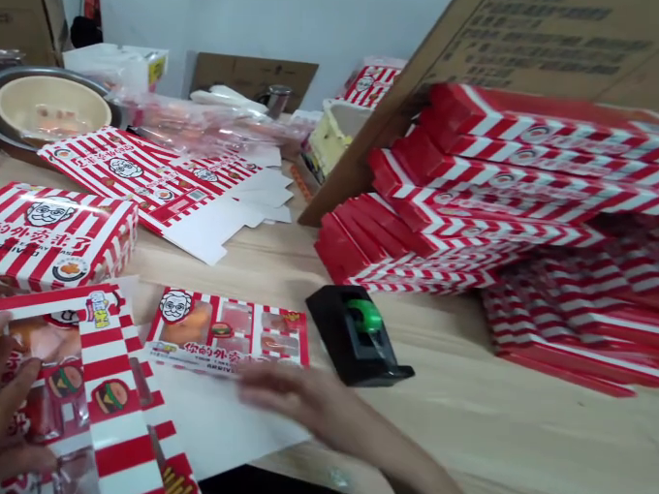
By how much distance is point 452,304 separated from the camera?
674 millimetres

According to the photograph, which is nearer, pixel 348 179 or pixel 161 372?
pixel 161 372

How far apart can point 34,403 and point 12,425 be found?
0.062 ft

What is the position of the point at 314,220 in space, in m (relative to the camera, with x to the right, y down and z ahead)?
(-0.026, -0.068, 0.663)

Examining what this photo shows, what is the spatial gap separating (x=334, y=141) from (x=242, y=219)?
245 mm

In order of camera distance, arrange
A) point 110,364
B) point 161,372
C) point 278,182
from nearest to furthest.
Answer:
point 110,364
point 161,372
point 278,182

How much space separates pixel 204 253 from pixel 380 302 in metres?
0.30

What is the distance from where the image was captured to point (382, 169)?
0.49 m

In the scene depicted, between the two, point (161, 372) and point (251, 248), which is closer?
point (161, 372)

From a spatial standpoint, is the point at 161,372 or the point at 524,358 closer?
the point at 161,372

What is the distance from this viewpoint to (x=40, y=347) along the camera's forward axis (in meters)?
0.18

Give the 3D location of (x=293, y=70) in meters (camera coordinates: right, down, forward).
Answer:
(-0.145, -1.281, 1.707)

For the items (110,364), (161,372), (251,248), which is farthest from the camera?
(251,248)

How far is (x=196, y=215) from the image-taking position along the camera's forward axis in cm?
54.5

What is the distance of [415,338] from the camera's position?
59.2 cm

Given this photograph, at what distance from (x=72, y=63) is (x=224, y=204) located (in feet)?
2.28

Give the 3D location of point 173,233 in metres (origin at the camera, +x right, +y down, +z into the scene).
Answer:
(-0.248, -0.027, 0.494)

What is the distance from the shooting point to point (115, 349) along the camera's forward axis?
180mm

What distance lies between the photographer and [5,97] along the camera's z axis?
0.45 metres

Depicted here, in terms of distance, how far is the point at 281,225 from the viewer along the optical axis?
65.2cm

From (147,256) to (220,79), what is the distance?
1.87m

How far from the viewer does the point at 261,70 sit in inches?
65.51

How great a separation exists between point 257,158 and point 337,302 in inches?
20.23
